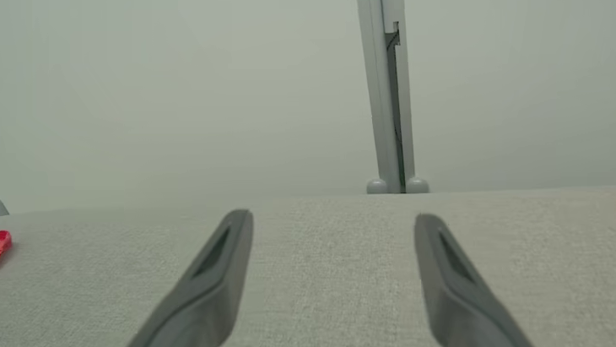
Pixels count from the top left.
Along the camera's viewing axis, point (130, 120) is 831 millimetres out.
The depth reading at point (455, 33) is 590 millimetres.
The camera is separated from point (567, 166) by 616 millimetres.
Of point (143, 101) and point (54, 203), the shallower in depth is point (143, 101).
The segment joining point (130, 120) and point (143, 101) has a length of 57 millimetres.
